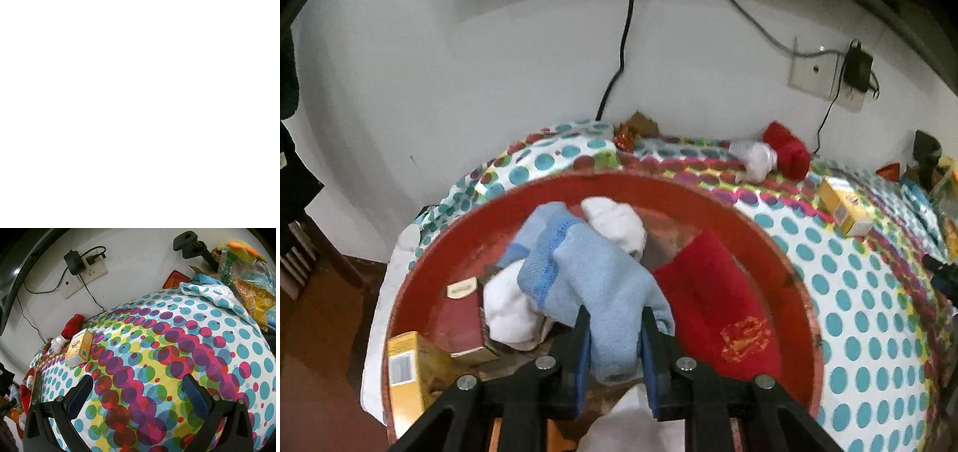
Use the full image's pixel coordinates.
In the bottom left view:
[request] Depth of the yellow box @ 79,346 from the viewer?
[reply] 20.3 centimeters from the camera.
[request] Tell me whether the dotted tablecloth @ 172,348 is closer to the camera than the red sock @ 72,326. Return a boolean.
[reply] True
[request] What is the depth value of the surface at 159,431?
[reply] About 8.5 centimeters.
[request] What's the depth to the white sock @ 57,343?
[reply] It's roughly 28.5 centimeters from the lens.
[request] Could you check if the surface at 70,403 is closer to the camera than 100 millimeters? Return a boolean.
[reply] True
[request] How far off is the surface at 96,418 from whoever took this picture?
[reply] It's 12.1 centimeters away.
